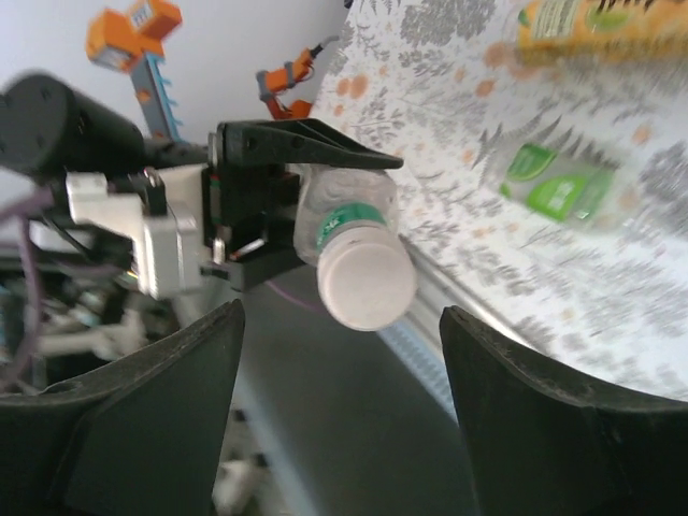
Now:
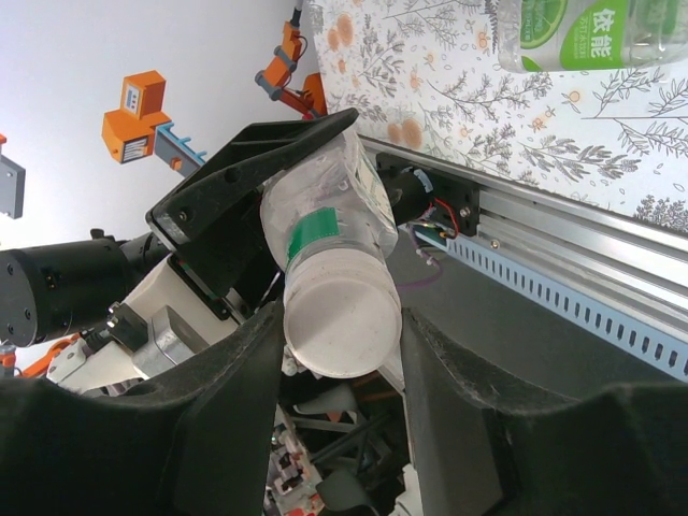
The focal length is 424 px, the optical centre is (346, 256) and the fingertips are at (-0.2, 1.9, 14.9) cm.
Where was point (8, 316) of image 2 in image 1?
[8, 132]
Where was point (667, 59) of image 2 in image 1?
[580, 231]
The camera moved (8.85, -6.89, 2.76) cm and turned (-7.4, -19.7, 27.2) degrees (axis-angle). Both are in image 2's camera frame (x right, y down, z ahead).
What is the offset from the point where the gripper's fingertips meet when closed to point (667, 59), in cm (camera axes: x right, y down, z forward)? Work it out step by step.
In image 1: (580, 231)
Lens distortion: small
Corrected for the turn = (580, 231) rotated by (7.4, 19.7, -27.2) degrees = (764, -24)
Shift in x = 764 - 667 = 97 px
Pixels from centre = 764 - 346 = 418 px
Depth = (focal length × move right - pixels from centre × move ahead) / shift = (424 × 8.85 - 418 × 2.76) / 97 = (3752.4 - 1153.68) / 97 = 2598.72 / 97 = 26.8 cm
Right of the camera ≈ 20.5 cm
Down from the camera ≈ -12.6 cm
From the fingertips = (right, down, depth) - fingertips = (20.5, -12.6, 26.8) - (-0.2, 1.9, 14.9) = (20.7, -14.5, 11.9) cm
If I closed now, would that point be between the fingertips? no
